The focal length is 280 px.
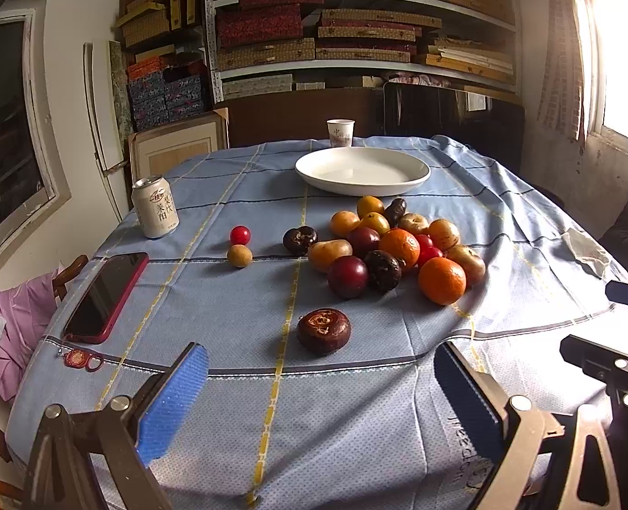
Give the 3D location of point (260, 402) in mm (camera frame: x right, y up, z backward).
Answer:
(-37, -100, -167)

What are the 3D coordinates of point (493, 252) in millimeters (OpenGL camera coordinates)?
(229, 6, -302)

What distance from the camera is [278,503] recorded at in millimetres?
102

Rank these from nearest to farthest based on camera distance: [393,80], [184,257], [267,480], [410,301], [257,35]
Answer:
[267,480] → [410,301] → [184,257] → [257,35] → [393,80]

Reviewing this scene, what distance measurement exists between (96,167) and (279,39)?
1207 mm

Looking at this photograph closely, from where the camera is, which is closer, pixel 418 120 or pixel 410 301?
pixel 410 301

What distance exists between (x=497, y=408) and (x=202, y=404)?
0.183 meters

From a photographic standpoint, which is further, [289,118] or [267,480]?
[289,118]

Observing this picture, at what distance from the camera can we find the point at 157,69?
48.06 inches

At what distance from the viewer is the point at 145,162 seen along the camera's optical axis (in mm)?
1368

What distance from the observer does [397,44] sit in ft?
3.971

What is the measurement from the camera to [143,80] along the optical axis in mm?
1236

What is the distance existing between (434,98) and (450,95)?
0.353 feet

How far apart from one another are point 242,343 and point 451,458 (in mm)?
181

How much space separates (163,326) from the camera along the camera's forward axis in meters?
0.243

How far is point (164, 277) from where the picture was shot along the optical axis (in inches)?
12.28

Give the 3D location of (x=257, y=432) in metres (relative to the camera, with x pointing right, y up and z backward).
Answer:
(-0.036, -0.111, -0.146)

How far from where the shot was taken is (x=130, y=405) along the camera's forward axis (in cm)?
6.0

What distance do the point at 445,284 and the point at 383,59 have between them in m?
1.531

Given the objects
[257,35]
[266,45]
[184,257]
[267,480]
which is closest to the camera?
[267,480]

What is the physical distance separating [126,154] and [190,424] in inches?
70.58

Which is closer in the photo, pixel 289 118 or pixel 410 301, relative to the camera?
pixel 410 301

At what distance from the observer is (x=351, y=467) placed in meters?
0.117
